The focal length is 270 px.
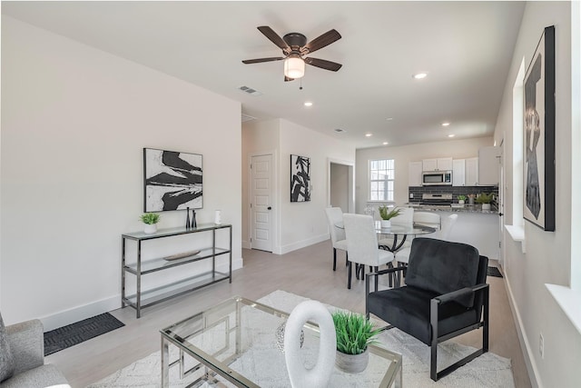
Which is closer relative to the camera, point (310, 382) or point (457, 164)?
point (310, 382)

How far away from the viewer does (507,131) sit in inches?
134

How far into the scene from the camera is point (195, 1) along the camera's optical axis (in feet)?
6.86

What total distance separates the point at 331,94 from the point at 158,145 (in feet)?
8.33

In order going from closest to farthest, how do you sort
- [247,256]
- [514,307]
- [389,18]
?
[389,18] < [514,307] < [247,256]

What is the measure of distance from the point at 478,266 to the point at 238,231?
3.25 meters

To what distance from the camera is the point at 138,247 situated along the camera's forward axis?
280cm

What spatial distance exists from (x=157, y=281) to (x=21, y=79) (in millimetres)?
2382

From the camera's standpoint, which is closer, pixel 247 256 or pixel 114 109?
pixel 114 109

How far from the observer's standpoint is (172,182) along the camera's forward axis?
344 cm

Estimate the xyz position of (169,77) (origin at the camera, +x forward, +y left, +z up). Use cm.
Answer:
(343, 153, 146)

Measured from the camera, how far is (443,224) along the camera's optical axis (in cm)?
447

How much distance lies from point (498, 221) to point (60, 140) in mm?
6289

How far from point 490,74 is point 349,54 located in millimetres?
1912

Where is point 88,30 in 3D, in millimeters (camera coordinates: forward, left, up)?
(2479, 1841, 1489)

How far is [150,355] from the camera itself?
2.14m

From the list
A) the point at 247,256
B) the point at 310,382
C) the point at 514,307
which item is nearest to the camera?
the point at 310,382

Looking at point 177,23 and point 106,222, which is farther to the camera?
point 106,222

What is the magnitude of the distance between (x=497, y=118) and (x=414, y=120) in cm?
151

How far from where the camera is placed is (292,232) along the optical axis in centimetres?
581

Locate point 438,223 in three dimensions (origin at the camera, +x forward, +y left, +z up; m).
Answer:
(4.45, -2.41, -0.49)

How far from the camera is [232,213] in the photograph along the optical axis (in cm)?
433

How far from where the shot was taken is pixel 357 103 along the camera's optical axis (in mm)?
4469
